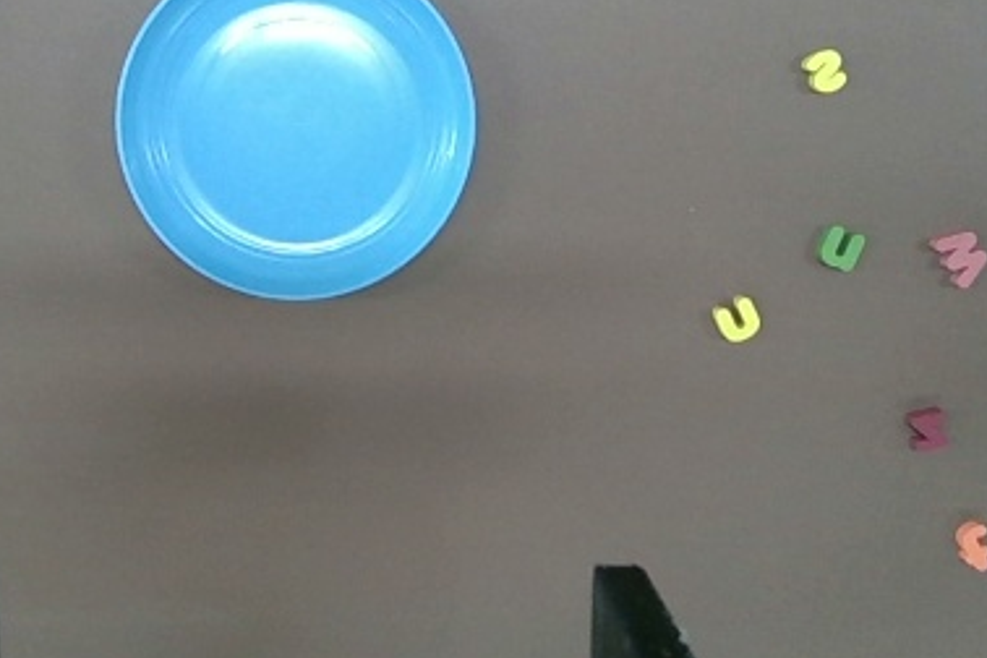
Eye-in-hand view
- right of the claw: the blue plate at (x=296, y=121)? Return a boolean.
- false
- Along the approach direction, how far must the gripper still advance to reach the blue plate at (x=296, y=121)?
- ~420 millimetres
